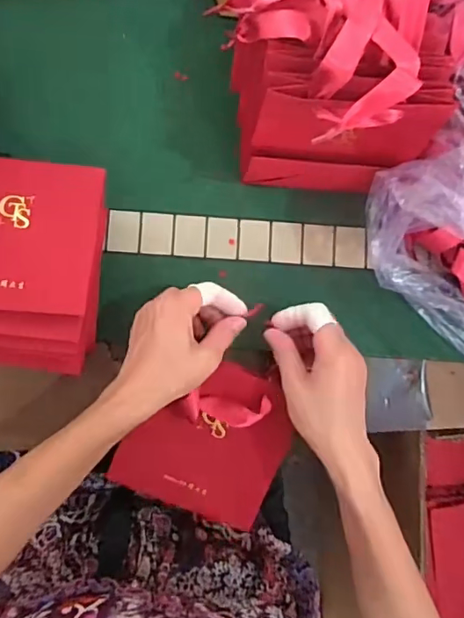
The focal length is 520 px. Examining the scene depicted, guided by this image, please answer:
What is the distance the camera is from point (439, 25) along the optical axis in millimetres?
476

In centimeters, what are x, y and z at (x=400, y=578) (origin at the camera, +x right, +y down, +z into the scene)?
(12.7, 20.6, 40.4)

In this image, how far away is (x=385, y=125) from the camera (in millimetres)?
400

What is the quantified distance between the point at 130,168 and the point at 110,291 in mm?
128

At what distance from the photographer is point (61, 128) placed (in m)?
0.507

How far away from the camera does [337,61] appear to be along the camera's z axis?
1.171 feet

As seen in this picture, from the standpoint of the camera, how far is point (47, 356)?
1.375 ft

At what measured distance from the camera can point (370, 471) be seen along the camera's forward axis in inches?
16.06

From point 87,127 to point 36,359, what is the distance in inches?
9.53

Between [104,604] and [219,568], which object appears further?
[219,568]

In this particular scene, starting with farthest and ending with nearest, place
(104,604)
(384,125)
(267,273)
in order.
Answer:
1. (267,273)
2. (384,125)
3. (104,604)

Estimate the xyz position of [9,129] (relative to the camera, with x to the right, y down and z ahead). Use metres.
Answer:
(-0.218, -0.176, 0.492)

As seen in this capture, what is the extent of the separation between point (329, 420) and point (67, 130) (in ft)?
1.221

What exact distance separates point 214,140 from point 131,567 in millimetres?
413

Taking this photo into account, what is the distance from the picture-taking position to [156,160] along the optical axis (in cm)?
51.1

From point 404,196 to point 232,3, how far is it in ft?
0.703

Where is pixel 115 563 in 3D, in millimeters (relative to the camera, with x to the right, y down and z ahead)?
(-109, 236, 477)

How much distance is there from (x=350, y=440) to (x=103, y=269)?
0.854ft

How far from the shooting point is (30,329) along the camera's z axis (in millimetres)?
406

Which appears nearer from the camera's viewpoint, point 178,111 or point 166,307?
point 166,307

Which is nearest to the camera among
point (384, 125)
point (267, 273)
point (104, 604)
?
point (104, 604)

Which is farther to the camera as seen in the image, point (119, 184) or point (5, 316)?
point (119, 184)

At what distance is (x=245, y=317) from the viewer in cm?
45.0
